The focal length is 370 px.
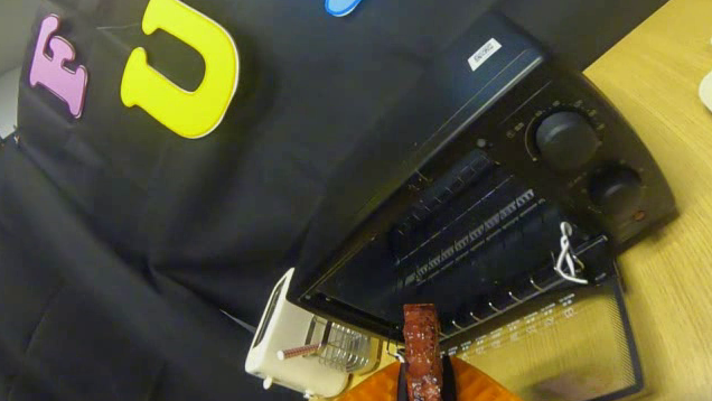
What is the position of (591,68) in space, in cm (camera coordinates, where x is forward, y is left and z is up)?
(38.3, -31.2, 21.2)

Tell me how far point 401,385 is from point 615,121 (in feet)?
0.58

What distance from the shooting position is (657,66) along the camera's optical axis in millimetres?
263

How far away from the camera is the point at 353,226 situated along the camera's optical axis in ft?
0.81

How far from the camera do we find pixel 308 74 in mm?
534

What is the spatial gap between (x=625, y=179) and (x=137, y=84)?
83.2cm

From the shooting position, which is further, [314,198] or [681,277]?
[314,198]

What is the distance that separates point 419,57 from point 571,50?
21.7cm

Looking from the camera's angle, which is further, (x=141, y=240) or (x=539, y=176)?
(x=141, y=240)

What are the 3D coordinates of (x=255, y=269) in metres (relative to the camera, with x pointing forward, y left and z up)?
(0.887, 0.263, -0.196)

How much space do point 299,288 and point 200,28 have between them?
1.736 feet

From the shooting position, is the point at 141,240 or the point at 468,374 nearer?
the point at 468,374

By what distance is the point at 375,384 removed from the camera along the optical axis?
110mm

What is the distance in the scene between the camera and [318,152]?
2.060ft

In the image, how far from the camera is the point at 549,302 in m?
0.25

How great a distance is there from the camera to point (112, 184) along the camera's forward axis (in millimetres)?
825

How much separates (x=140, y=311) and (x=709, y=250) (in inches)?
48.23

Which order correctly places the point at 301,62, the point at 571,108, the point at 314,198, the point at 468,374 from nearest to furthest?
the point at 468,374 → the point at 571,108 → the point at 301,62 → the point at 314,198

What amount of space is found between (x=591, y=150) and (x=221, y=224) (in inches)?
31.33

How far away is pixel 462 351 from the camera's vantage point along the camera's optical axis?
30.8 centimetres

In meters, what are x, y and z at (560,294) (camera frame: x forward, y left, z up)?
(0.236, -0.156, -0.083)

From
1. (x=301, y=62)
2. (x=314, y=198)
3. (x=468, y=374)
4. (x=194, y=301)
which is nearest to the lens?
(x=468, y=374)

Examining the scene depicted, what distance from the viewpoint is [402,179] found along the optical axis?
20.3 cm
